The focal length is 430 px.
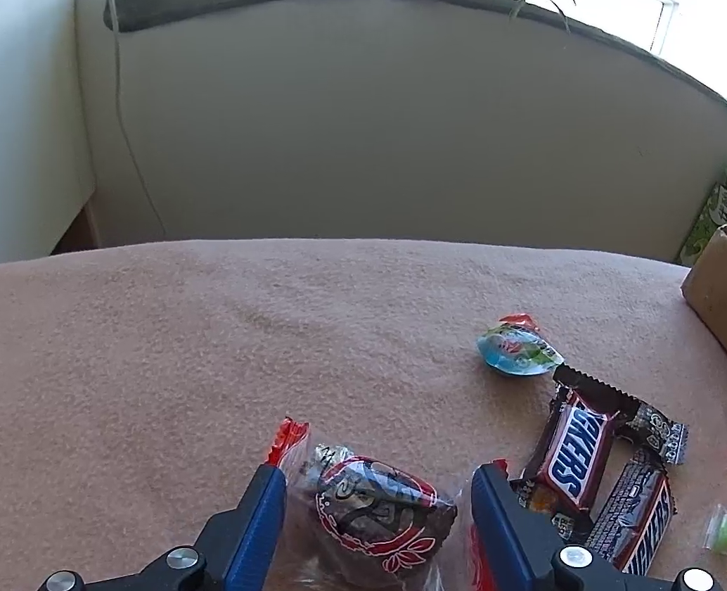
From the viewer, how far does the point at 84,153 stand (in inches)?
20.68

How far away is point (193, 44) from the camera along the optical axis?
0.47 m

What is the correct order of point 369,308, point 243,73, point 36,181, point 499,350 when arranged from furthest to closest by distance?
1. point 243,73
2. point 36,181
3. point 369,308
4. point 499,350

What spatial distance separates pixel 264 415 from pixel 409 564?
82 millimetres

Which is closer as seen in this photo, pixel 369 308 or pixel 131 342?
pixel 131 342

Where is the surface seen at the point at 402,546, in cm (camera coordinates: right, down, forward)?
(1.0, 6.4, 9.8)

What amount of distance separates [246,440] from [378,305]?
9.4cm

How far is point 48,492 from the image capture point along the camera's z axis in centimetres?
11.6

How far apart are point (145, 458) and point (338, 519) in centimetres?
8.0

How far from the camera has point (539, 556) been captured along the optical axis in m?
0.07

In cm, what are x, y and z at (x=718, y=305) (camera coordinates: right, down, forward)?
(23.8, -0.4, 21.9)

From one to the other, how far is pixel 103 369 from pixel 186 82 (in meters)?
0.48

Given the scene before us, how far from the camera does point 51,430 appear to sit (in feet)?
0.45

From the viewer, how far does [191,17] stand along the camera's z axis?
45.0 cm

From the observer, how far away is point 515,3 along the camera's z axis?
489mm

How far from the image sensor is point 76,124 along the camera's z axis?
48.6cm

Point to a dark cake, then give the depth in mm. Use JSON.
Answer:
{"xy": [381, 515], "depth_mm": 101}

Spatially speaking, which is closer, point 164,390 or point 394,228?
point 164,390
